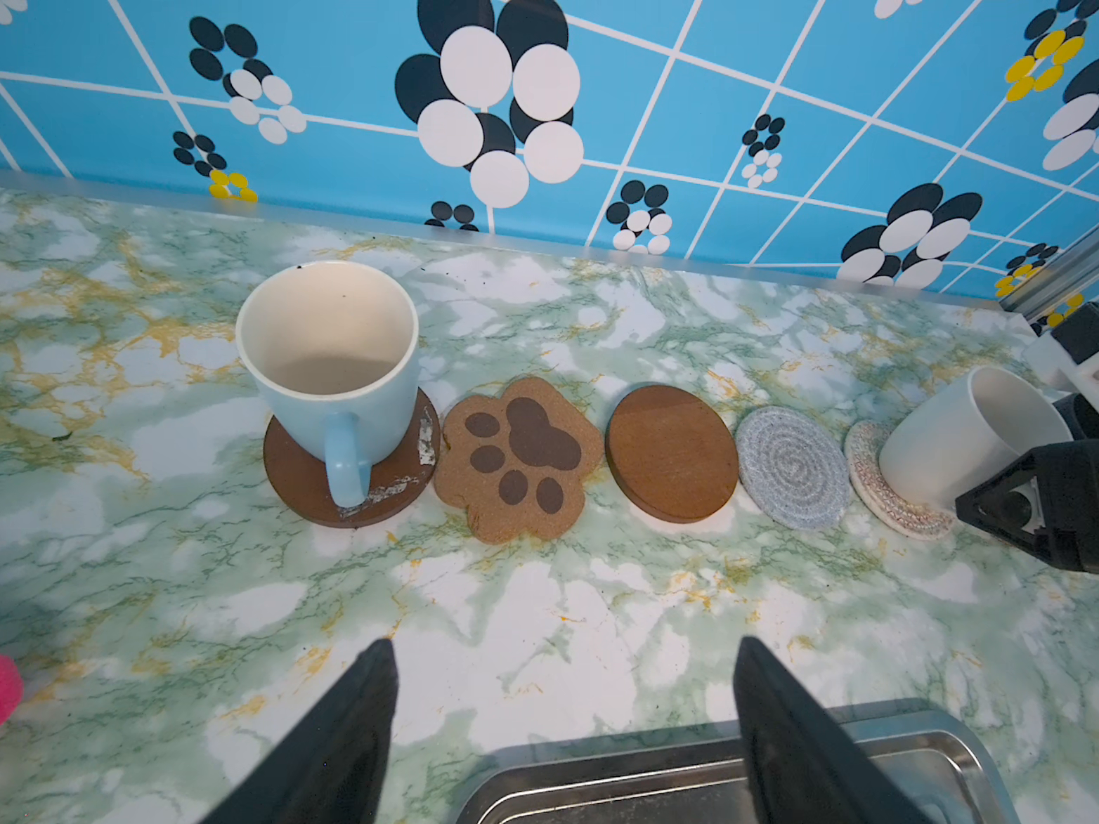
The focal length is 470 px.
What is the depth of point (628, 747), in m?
0.279
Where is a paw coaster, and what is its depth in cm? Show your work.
Position in the image: (522, 454)
Opposite edges: (458, 404), (574, 521)
Apparent size = sqrt((574 - 458)^2 + (521 - 404)^2) = 165 px
Actual size: about 12.1 cm
Depth = focal length * actual size / apparent size = 470 * 12.1 / 165 = 34.5 cm
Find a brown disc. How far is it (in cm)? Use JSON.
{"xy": [667, 440], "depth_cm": 38.3}
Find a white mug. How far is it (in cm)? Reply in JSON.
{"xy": [939, 434], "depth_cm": 35.7}
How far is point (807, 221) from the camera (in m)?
0.535
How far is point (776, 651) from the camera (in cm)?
32.6
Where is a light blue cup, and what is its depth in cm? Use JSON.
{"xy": [325, 329], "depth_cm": 28.1}
